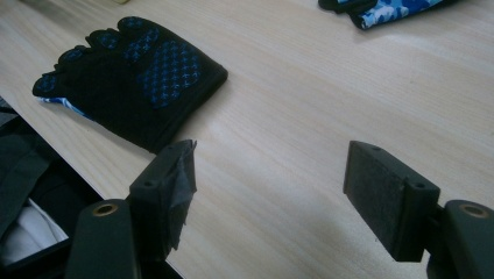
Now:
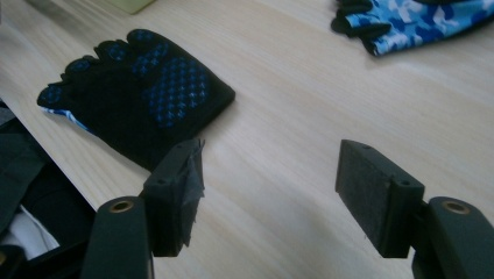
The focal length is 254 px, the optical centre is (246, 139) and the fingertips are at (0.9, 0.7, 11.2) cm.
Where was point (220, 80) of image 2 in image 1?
[212, 61]
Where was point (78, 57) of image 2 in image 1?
[70, 48]
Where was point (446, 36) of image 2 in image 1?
[431, 5]
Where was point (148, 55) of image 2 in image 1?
[140, 41]
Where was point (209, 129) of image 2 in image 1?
[203, 108]
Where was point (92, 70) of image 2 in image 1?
[85, 58]
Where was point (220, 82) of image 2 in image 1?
[212, 62]
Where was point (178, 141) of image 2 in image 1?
[173, 121]
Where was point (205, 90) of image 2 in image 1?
[198, 70]
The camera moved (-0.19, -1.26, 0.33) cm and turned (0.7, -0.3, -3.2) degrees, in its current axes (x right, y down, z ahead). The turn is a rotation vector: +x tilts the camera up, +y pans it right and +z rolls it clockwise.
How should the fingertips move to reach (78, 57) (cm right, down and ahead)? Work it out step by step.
In image 1: (70, 48)
Lens distortion: small
With the camera's turn undone = (70, 48) rotated by (-0.7, 0.3, 3.2) degrees = (78, 42)
Disparity in y = 42 − 57 = -15 px
Pixels from centre = 42 − 139 = -97 px
Depth = (focal length × move down − pixels from centre × move ahead) ÷ disparity = (254 × (-1.26) − (-97) × 0.33) ÷ (-15) = (-320.04 − (-32.01)) ÷ (-15) = -288.03 ÷ (-15) = 19.2 cm
Right of the camera = (x − centre x) × depth ÷ focal length = (78 − 246) × 19.2 ÷ 254 = -12.7 cm
Down from the camera = (y − centre y) × depth ÷ focal length = (57 − 139) × 19.2 ÷ 254 = -6.2 cm
From the fingertips = (right, down, depth) − fingertips = (-12.7, -6.2, 19.2) − (0.9, 0.7, 11.2) = (-13.6, -6.9, 8.0) cm
Between the fingers? no
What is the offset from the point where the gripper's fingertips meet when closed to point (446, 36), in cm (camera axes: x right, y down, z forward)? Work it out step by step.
In image 1: (431, 5)
Lens distortion: small
With the camera's turn undone = (431, 5) rotated by (-0.7, 0.3, 3.2) degrees = (439, 19)
Disparity in y = 19 − 36 = -17 px
Pixels from centre = 19 − 139 = -120 px
Depth = (focal length × move down − pixels from centre × move ahead) ÷ disparity = (254 × (-1.26) − (-120) × 0.33) ÷ (-17) = (-320.04 − (-39.6)) ÷ (-17) = -280.44 ÷ (-17) = 16.5 cm
Right of the camera ≈ 13.2 cm
Down from the camera ≈ -6.8 cm
From the fingertips = (right, down, depth) − fingertips = (13.2, -6.8, 16.5) − (0.9, 0.7, 11.2) = (12.3, -7.5, 5.3) cm
Between the fingers? no
